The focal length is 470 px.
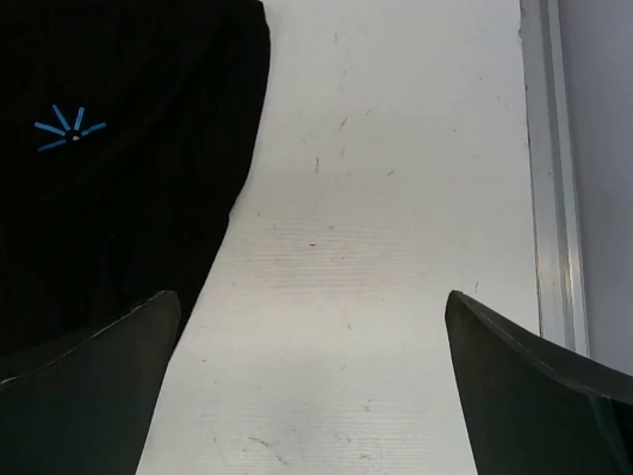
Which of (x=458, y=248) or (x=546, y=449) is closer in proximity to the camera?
(x=546, y=449)

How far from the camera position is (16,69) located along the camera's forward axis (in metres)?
0.359

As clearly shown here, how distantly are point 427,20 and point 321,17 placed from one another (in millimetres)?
97

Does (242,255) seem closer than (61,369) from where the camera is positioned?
No

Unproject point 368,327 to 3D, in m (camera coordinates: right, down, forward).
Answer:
(0.043, 0.074, 0.381)

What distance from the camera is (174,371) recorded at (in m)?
0.371

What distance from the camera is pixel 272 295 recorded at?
383 millimetres

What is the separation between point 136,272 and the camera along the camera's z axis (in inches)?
14.52

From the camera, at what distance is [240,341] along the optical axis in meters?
0.377

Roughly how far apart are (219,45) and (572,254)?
35.5cm

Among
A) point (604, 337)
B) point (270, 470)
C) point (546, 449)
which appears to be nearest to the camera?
point (546, 449)

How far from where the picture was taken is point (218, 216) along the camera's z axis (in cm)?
38.7

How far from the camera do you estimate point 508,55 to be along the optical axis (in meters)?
0.426

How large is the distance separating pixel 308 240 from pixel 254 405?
0.457 feet

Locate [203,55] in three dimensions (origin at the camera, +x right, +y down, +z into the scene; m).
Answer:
(-0.092, -0.149, 0.388)

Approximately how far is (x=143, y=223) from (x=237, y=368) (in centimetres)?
13.7

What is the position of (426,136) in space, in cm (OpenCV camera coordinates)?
(9.6, -8.8, 41.0)

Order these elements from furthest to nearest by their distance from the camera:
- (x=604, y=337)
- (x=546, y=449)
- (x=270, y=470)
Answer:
(x=604, y=337), (x=270, y=470), (x=546, y=449)

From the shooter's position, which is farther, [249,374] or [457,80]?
[457,80]

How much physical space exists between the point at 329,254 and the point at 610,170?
25.6 centimetres

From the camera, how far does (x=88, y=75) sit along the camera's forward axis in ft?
1.215

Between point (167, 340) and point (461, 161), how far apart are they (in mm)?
331

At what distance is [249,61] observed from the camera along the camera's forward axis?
0.403 m
